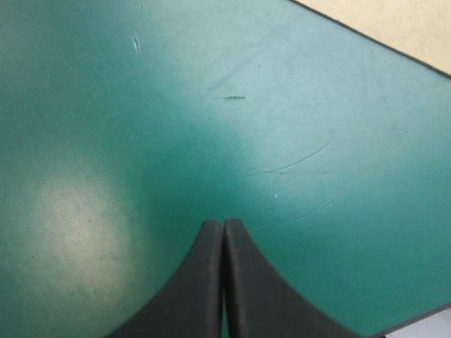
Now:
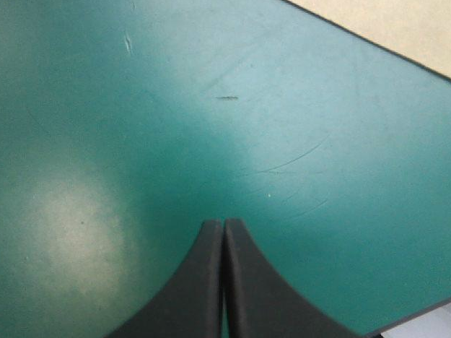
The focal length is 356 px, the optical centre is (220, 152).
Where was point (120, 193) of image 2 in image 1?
[127, 192]
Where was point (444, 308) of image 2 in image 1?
[449, 310]
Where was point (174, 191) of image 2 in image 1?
[181, 191]
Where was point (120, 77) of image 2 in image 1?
[127, 77]
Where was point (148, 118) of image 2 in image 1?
[155, 117]
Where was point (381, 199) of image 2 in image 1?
[388, 200]
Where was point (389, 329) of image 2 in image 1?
[394, 331]
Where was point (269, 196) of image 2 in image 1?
[275, 196]
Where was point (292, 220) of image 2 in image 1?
[298, 221]
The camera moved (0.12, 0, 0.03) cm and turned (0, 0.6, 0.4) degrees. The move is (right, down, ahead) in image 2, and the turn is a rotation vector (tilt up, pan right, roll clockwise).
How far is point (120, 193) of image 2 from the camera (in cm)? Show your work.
In image 1: (127, 192)
Lens distortion: small
Corrected for the turn = (127, 192) rotated by (0, -0.6, -0.4) degrees = (123, 193)
Disparity in x = 123 − 120 = 3 px, too small to triangulate
Estimated depth ≈ 15.1 cm
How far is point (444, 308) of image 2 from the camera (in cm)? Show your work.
In image 1: (449, 310)
Lens distortion: small
Corrected for the turn = (449, 310) rotated by (0, -0.6, -0.4) degrees = (445, 307)
Disparity in x = 445 − 444 = 1 px, too small to triangulate
Estimated depth ≈ 16.4 cm
